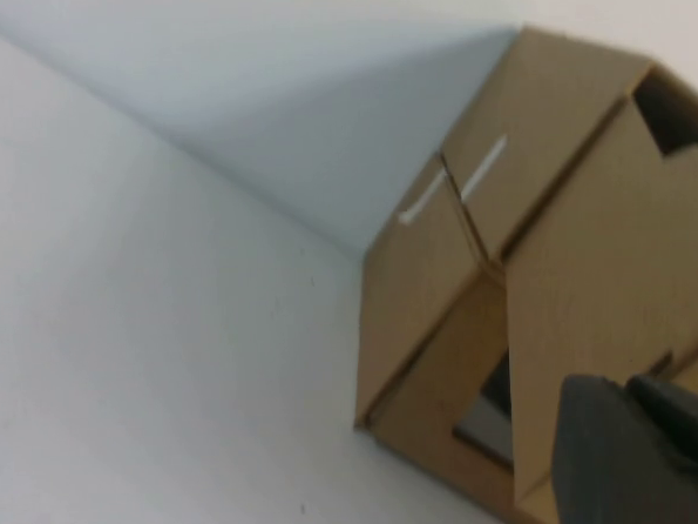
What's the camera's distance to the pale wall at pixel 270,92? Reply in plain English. Looking through the camera, the pale wall at pixel 270,92 is about 619 mm away.
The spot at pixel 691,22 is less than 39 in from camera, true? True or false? true
